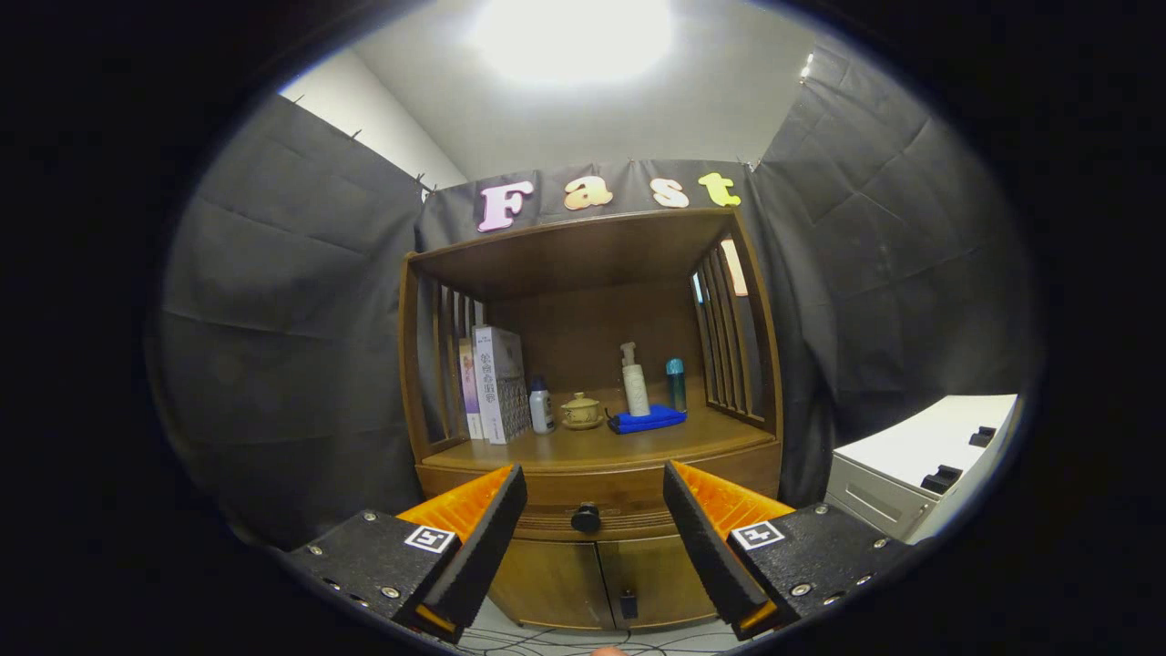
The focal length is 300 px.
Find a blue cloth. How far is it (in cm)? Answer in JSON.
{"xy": [649, 420], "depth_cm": 52.9}
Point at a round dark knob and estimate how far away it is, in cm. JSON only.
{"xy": [586, 518], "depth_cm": 30.5}
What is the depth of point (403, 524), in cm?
6.3
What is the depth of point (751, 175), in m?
1.232
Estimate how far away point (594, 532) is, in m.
0.320
